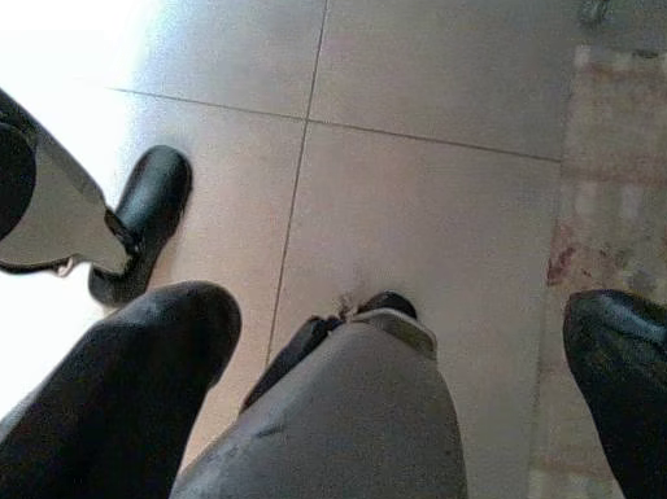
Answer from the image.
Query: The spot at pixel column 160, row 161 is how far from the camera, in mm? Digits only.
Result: 604
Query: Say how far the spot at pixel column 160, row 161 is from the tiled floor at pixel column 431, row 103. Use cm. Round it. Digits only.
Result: 32
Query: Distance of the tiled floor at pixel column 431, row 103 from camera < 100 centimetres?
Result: yes
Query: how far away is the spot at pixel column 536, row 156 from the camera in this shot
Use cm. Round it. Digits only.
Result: 59
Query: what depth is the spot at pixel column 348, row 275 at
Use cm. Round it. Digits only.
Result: 60
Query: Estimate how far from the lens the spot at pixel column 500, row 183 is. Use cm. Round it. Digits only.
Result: 59
